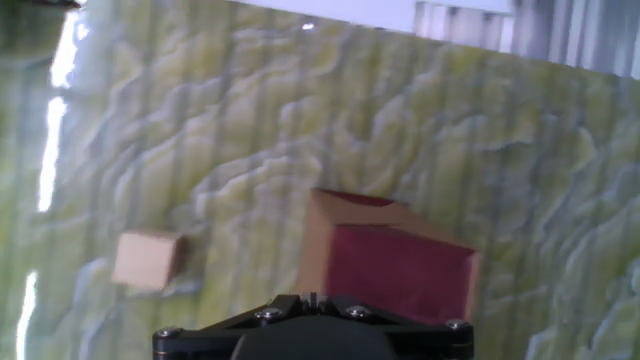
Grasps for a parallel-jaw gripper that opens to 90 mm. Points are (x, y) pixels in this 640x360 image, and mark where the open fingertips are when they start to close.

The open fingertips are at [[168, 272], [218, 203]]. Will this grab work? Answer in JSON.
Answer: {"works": false, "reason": "finger_hits_object"}

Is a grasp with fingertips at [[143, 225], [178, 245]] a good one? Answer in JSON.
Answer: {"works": false, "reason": "too_narrow"}

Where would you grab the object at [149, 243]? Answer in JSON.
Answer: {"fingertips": [[128, 288], [181, 221]]}

